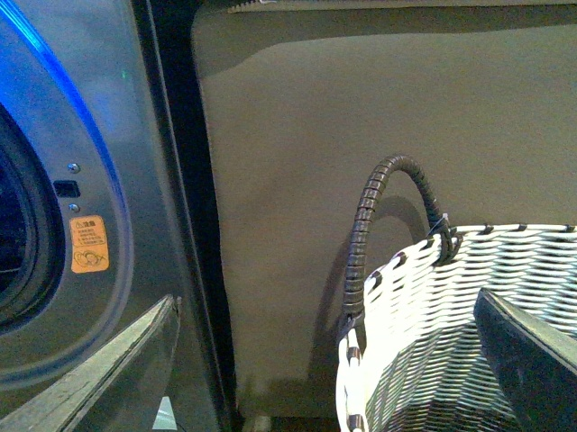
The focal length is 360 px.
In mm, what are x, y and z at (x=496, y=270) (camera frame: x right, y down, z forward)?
(192, 46, 329)

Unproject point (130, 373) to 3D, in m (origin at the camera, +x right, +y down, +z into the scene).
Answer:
(-0.035, 0.034, 0.079)

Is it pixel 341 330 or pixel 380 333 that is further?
pixel 380 333

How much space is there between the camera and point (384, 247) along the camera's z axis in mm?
340

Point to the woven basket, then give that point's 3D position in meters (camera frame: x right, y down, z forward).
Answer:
[423,261], at (0.107, 0.033, 0.286)

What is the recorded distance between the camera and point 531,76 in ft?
0.861

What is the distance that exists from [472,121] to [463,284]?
0.489 ft

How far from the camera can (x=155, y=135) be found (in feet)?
0.895

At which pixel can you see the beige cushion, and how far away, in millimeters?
(360,135), 287 millimeters

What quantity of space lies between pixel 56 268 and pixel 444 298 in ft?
1.226

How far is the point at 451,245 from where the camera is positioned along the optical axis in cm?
29.3

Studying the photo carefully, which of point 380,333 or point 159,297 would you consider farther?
point 159,297

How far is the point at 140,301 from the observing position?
1.172 feet

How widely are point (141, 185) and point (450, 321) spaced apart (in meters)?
0.316

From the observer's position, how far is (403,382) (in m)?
0.384

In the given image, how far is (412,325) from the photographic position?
328 millimetres

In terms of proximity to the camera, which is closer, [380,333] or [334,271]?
[380,333]

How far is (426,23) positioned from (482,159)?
0.117 meters

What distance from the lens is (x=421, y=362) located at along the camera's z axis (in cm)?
38.2
